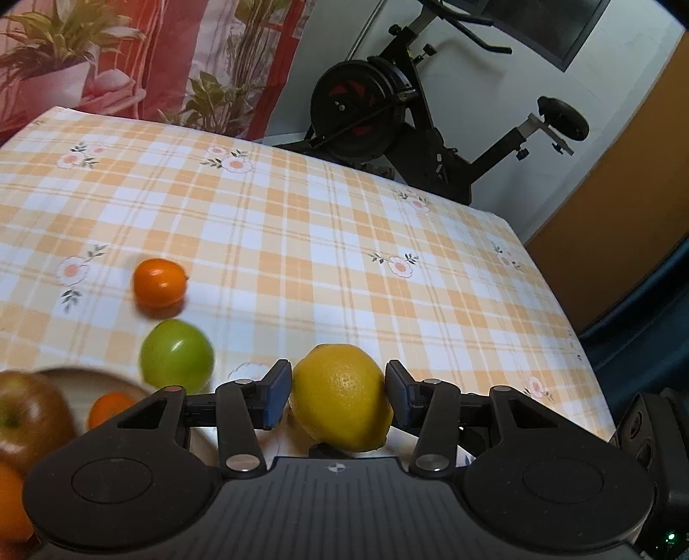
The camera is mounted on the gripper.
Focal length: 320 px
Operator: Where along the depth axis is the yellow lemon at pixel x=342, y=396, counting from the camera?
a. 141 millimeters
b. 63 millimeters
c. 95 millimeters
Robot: a
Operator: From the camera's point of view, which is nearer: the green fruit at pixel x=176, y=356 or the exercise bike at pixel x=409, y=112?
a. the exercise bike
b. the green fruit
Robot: b
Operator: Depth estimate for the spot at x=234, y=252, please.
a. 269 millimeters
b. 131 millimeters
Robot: a
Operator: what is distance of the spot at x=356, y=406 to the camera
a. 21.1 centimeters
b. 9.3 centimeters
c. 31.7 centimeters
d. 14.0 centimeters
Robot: d
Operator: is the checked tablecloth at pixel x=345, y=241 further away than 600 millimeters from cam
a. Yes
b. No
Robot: b
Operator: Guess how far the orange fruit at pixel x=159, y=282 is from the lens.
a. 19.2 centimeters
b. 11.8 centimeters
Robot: a
